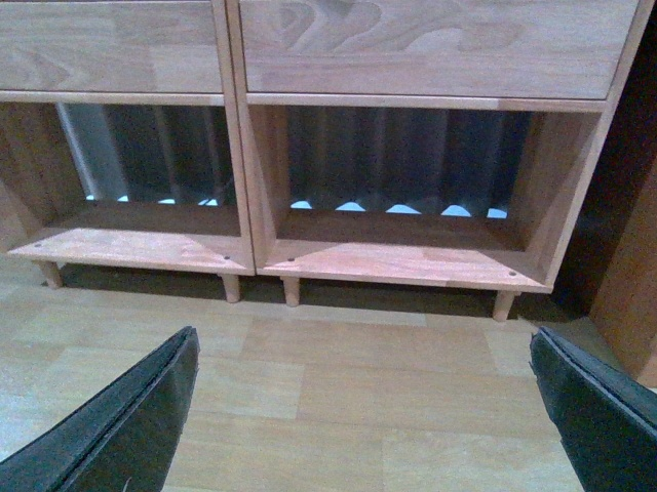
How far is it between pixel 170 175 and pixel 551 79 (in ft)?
2.889

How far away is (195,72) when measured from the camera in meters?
0.645

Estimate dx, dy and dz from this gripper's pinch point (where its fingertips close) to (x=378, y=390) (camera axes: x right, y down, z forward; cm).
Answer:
(8.5, 23.7, 66.1)

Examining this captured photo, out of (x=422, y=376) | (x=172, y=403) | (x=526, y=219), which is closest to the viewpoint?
(x=172, y=403)

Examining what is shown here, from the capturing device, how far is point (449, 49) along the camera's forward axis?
0.580 m

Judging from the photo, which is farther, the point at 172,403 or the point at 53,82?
the point at 53,82

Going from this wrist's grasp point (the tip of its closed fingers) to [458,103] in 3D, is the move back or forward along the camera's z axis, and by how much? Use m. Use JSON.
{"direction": "forward", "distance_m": 0.519}

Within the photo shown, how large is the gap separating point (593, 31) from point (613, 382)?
650 millimetres

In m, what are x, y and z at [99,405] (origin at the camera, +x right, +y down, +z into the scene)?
(-0.042, 0.028, 0.073)

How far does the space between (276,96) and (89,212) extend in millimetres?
708

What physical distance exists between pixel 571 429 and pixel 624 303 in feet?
2.783

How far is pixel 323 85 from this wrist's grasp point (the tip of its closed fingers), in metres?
0.604

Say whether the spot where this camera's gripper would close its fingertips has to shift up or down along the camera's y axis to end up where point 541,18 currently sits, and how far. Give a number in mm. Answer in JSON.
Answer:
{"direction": "up", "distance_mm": 338}

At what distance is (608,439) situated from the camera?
7.7cm

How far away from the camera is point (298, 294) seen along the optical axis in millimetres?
937

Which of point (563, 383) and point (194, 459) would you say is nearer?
point (563, 383)

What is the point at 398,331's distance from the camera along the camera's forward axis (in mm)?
878

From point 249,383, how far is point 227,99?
510mm

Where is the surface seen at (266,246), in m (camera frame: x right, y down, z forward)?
(-0.139, -0.010, 0.916)

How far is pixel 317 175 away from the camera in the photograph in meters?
1.060

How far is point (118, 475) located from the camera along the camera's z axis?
7.0 cm

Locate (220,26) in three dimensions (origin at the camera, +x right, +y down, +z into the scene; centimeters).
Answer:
(-16.1, -33.6, 60.4)

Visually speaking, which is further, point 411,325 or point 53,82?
point 411,325

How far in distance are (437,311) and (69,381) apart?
2.515 ft

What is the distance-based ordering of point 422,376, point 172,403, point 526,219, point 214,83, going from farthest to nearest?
point 526,219, point 422,376, point 214,83, point 172,403

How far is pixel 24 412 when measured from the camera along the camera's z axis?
0.719 m

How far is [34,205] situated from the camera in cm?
96.3
